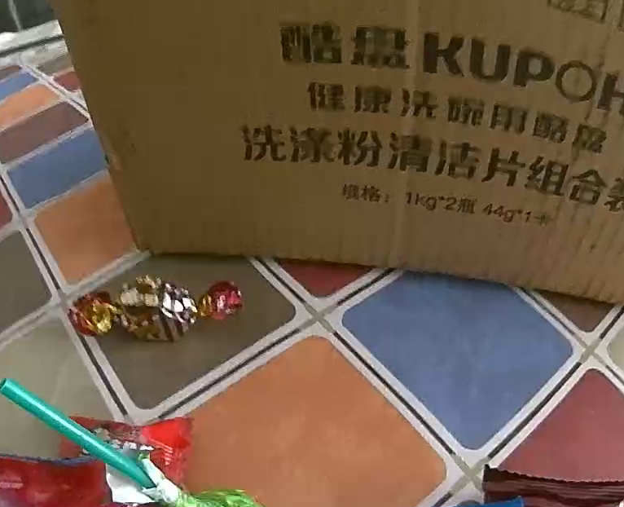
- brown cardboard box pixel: (419, 75)
